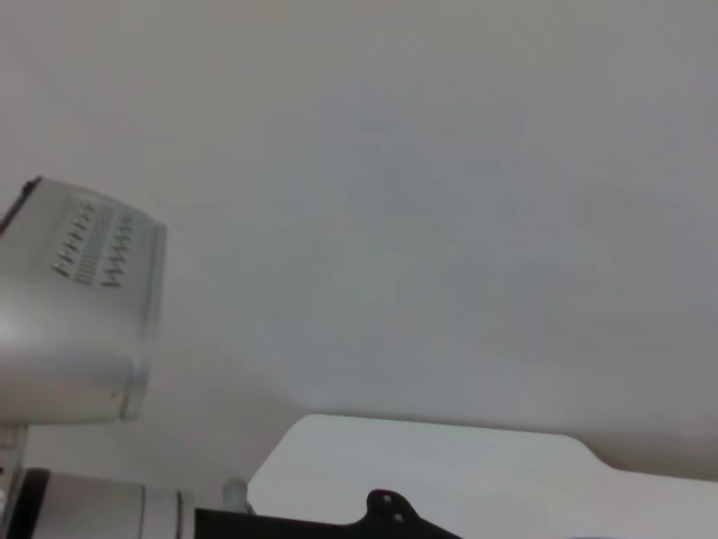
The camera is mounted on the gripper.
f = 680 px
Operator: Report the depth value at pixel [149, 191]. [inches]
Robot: 22.8 in
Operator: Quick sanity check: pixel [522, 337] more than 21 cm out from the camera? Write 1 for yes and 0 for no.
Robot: 1
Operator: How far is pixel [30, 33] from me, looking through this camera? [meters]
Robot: 0.503 m
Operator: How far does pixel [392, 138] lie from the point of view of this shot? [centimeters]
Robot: 38.2 cm
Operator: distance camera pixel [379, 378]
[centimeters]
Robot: 59.5 cm
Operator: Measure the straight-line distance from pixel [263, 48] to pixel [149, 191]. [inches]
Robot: 9.4 in
